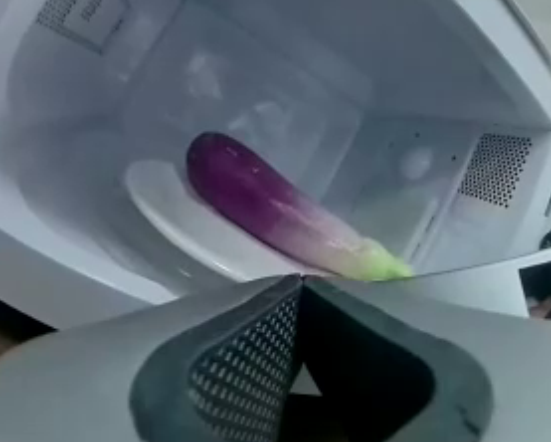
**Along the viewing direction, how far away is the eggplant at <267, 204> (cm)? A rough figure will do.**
18 centimetres.

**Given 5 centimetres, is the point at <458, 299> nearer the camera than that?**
No.

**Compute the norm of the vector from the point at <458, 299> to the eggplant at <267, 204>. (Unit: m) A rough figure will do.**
0.12 metres.

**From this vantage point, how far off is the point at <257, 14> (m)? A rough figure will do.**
0.26 metres.

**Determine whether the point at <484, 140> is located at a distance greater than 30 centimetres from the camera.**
No.

